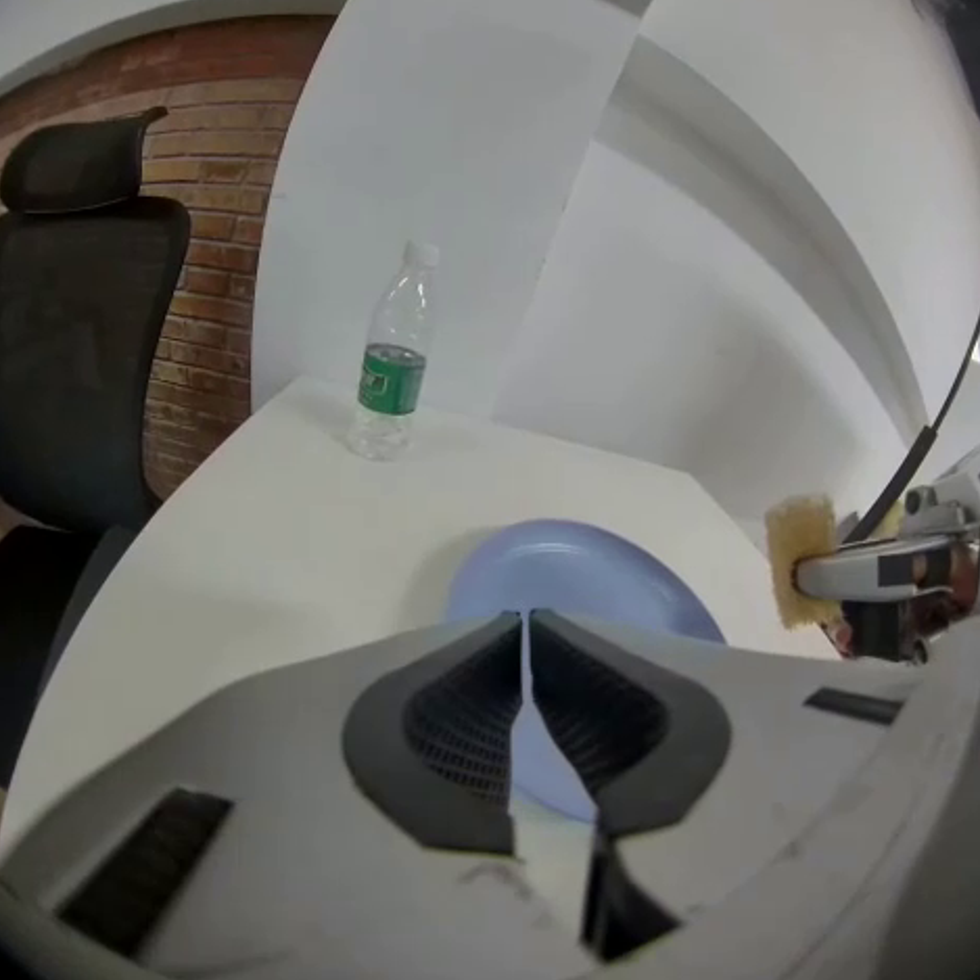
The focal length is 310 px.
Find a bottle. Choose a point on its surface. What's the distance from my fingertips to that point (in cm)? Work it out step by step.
Where the fingertips would meet: at (521, 605), depth ≈ 11.0 cm
Bottle: at (402, 318), depth ≈ 26.7 cm
Ahead = object depth − fingertip depth = 26.7 − 11.0 = 15.7 cm
Right of the fingertips ≈ -9.7 cm
Down from the fingertips ≈ -18.4 cm
Distance = √(ahead² + right² + down²) = √(15.7² + (-9.7)² + (-18.4)²) = 26.1 cm
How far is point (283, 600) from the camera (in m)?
0.180
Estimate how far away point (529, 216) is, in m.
0.363
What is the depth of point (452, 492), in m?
0.343
